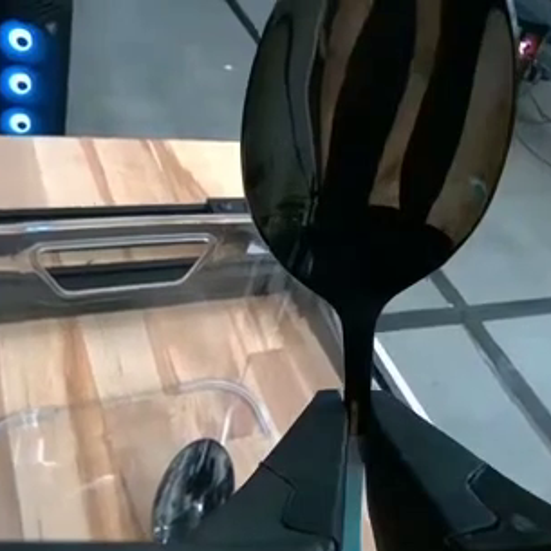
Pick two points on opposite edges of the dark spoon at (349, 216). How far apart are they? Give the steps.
Actual span ≈ 3.8 cm
Edge pixels: (252, 216), (483, 216)
Span in pixels = 483 - 252 = 231 px
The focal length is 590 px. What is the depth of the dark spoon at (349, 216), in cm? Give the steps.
Distance from the camera = focal length * actual span / span in pixels = 590 * 3.8 / 231 = 9.7 cm
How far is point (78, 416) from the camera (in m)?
0.293
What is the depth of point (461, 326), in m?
1.815
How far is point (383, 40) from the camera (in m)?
0.086
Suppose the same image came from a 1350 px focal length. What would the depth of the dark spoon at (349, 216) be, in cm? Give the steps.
Distance from the camera = focal length * actual span / span in pixels = 1350 * 3.8 / 231 = 22.2 cm
